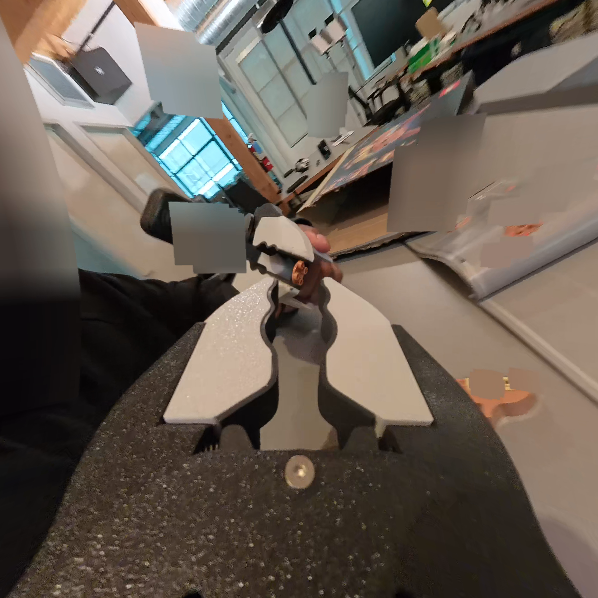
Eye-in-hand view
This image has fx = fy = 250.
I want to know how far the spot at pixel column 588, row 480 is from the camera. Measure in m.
0.115 m

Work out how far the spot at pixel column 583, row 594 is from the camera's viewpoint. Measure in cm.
9.7 cm

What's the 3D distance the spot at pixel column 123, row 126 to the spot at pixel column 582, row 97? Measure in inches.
180.2 in

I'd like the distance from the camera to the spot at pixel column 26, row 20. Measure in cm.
207.3 cm

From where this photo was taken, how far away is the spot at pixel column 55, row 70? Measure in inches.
110.3 in

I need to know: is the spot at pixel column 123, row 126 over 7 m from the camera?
Nope

